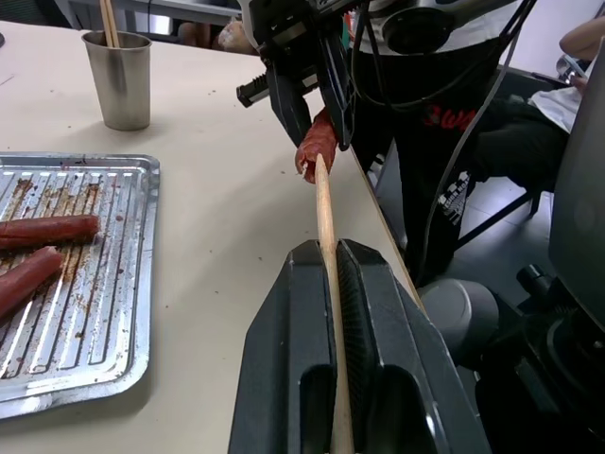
how far apart the surface at <160, 416> and the surface at <126, 95>
34.2cm
how far apart the surface at <263, 91> and the surface at <281, 97>
6.9cm
how far apart the surface at <280, 235> and the surface at <157, 351>
13.6cm
Identify whichever of the surface at <126, 95> and the surface at <160, 416> lies farther from the camera.
the surface at <126, 95>
Which is nearest the camera out of the surface at <281, 97> and the surface at <280, 235>?
the surface at <281, 97>
